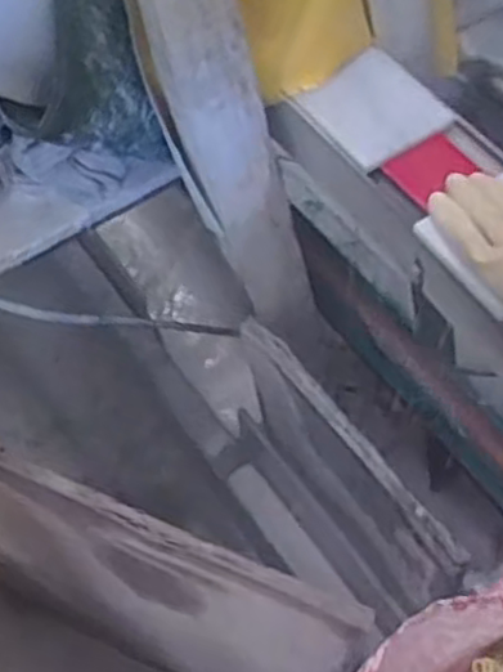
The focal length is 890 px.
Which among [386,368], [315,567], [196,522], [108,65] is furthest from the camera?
[196,522]

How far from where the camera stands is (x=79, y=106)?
643 mm

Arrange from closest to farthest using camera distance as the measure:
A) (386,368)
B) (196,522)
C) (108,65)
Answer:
(108,65) → (386,368) → (196,522)

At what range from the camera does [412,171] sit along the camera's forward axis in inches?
29.87

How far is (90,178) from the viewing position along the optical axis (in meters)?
0.79

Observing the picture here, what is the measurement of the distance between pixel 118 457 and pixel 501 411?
2.282 ft

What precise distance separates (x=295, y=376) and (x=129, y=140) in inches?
10.59

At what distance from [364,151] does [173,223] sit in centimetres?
87.2

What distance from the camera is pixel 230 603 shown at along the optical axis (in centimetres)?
83.4

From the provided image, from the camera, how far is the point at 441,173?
75.2cm

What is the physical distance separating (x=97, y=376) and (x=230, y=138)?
0.85 m

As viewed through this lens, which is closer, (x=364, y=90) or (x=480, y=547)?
(x=364, y=90)

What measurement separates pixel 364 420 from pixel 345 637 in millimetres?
775

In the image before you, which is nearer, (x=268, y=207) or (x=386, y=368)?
(x=268, y=207)

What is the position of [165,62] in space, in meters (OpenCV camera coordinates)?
(-0.067, -0.213, 0.682)

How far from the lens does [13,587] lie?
126.4 cm

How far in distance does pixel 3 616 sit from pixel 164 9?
2.991 feet

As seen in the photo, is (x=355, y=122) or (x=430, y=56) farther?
(x=430, y=56)

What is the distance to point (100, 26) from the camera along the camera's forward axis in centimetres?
66.0

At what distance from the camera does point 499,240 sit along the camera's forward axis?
0.68 metres

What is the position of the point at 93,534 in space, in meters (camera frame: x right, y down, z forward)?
(-0.146, 0.182, 0.824)

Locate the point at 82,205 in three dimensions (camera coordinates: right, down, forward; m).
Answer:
(-0.155, -0.120, 0.807)

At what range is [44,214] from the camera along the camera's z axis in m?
0.80
